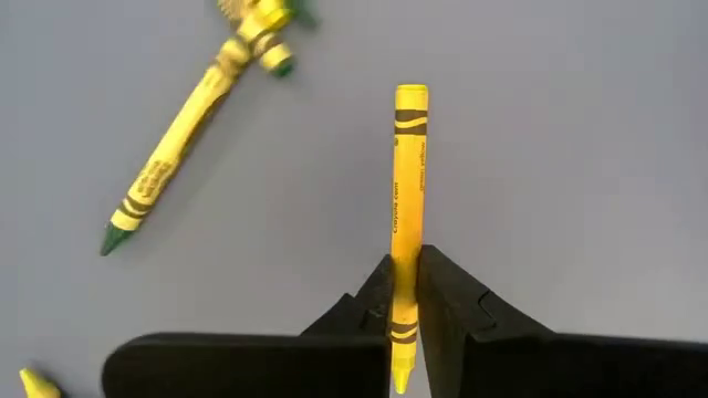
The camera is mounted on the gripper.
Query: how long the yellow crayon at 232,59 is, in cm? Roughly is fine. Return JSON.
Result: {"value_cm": 9}
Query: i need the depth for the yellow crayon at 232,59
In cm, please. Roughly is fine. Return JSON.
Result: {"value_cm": 12}
